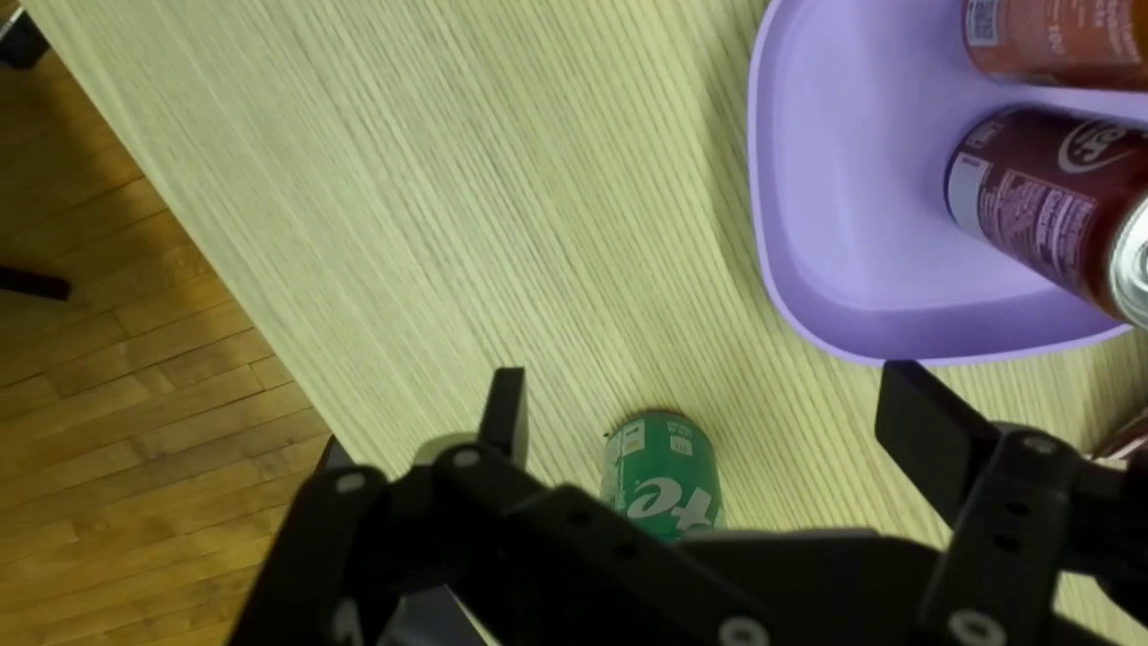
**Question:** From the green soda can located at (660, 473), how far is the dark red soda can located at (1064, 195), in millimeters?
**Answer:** 174 mm

